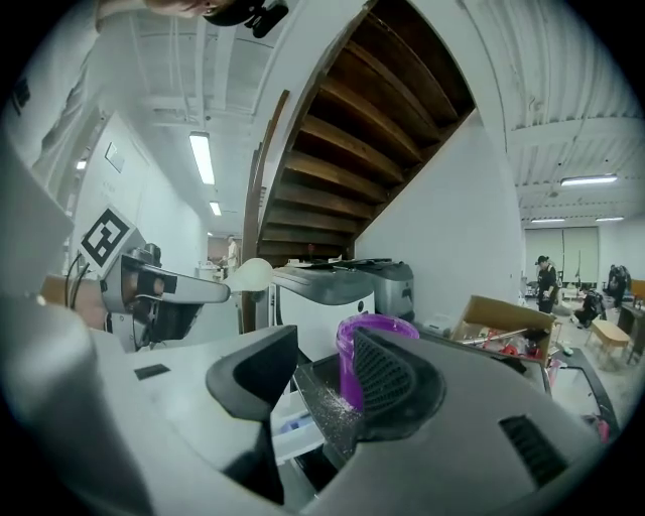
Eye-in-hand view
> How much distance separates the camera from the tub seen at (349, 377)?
9.9 inches.
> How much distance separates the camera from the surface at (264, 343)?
2.7 inches.
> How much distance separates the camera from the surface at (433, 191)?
46.6 inches.
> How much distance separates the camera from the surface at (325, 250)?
83.7 inches.
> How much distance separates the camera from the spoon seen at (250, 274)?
7.9 inches.
